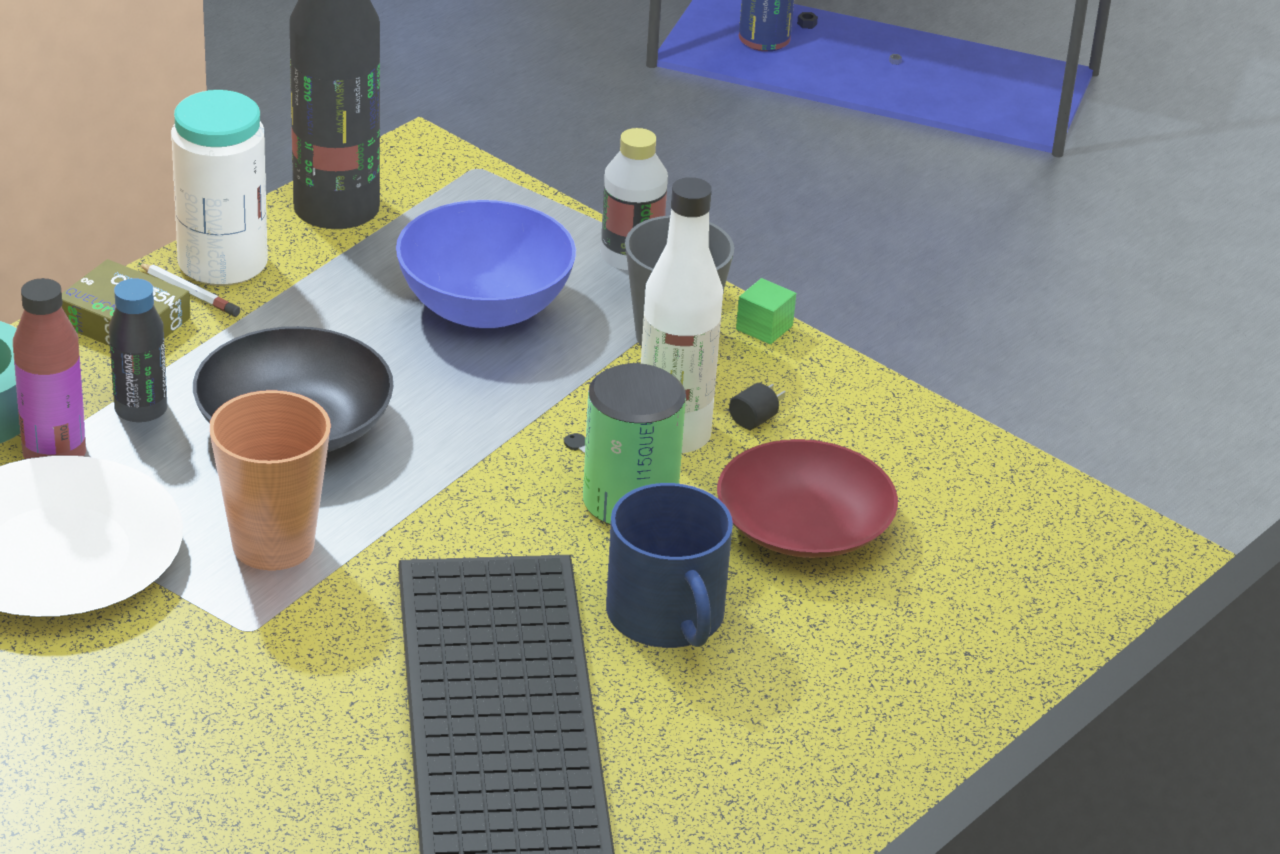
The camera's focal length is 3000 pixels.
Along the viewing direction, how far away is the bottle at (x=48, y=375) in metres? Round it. About 2.3 m.
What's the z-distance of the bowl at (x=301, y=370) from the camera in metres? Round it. About 2.4 m.
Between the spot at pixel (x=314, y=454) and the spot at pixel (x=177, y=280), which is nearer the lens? The spot at pixel (x=314, y=454).
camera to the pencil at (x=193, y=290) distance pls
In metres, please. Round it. About 2.5 m.
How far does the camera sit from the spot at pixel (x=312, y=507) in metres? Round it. About 2.2 m.
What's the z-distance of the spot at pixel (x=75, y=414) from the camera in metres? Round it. About 2.3 m.
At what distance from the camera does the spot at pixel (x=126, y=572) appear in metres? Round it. About 2.2 m.
